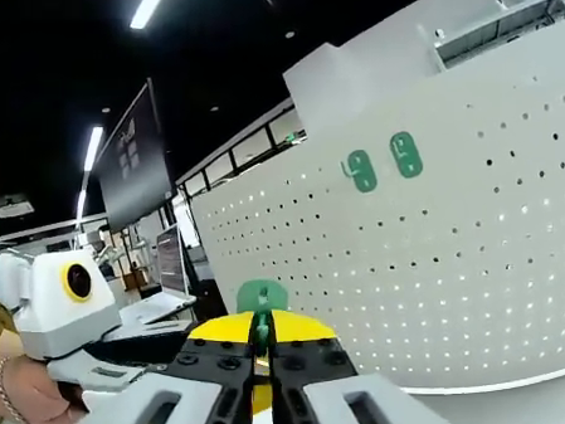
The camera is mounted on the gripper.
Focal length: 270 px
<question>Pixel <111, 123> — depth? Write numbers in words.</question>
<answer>two hundred sixty-nine centimetres</answer>
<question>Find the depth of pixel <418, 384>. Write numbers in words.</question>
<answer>twenty-seven centimetres</answer>
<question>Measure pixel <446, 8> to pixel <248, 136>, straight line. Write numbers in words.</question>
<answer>three hundred fifty-two centimetres</answer>
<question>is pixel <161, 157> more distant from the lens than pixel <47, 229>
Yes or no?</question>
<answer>no</answer>
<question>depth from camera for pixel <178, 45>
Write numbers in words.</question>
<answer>two hundred nine centimetres</answer>
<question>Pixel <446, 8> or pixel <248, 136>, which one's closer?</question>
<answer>pixel <446, 8></answer>
